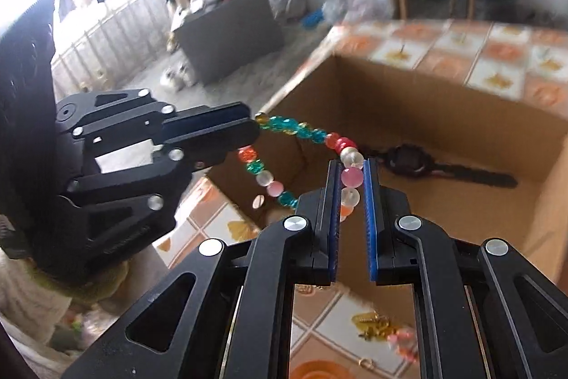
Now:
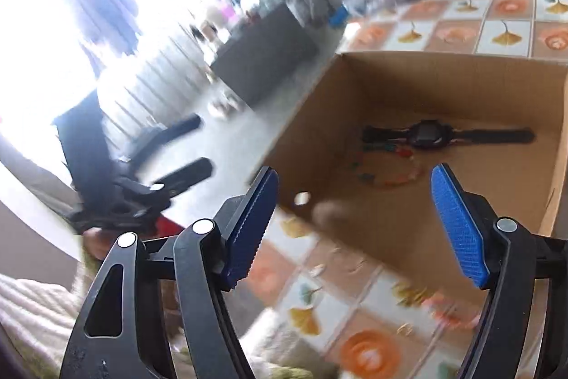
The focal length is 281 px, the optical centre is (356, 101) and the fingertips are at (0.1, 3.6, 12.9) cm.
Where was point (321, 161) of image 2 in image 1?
[286, 163]
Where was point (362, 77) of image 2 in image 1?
[349, 84]
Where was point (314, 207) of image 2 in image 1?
[270, 212]
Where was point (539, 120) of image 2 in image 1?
[522, 168]
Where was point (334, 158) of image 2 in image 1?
[302, 163]
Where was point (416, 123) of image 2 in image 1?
[396, 146]
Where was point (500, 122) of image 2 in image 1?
[483, 162]
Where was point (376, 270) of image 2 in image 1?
[336, 295]
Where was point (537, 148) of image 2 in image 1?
[517, 195]
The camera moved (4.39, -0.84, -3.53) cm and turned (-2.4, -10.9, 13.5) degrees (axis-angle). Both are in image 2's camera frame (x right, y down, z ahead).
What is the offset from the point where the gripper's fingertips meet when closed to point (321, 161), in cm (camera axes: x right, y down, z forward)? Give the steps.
In image 1: (286, 163)
Lens distortion: small
With the camera's turn undone = (286, 163) rotated by (2.4, 10.9, -13.5) degrees = (355, 157)
Disparity in x = 355 - 321 = 34 px
Pixels from centre = 355 - 356 = -1 px
Depth = (focal length · move right - pixels from centre · move ahead) / disparity = (281 · 4.39 - (-1) · (-3.53)) / 34 = (1233.59 - 3.53) / 34 = 1230.06 / 34 = 36.2 cm
Right of the camera ≈ -4.6 cm
Down from the camera ≈ 7.9 cm
From the fingertips = (right, down, depth) - fingertips = (-4.6, 7.9, 36.2) - (0.1, 3.6, 12.9) = (-4.7, 4.3, 23.3) cm
Is that point where the fingertips would close? no
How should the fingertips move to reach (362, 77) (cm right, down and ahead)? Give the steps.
In image 1: (349, 84)
Lens distortion: small
With the camera's turn undone = (349, 84) rotated by (2.4, 10.9, -13.5) degrees = (397, 68)
Disparity in x = 397 - 362 = 35 px
Pixels from centre = 397 - 356 = 41 px
Depth = (focal length · move right - pixels from centre · move ahead) / disparity = (281 · 4.39 - 41 · (-3.53)) / 35 = (1233.59 - (-144.73)) / 35 = 1378.32 / 35 = 39.4 cm
Right of the camera = (x - centre x) · depth / focal length = (362 - 356) · 39.4 / 281 = 0.8 cm
Down from the camera = (y - centre y) · depth / focal length = (77 - 101) · 39.4 / 281 = -3.4 cm
From the fingertips = (right, down, depth) - fingertips = (0.8, -3.4, 39.4) - (0.1, 3.6, 12.9) = (0.7, -7.0, 26.5) cm
Is that point where the fingertips would close? no
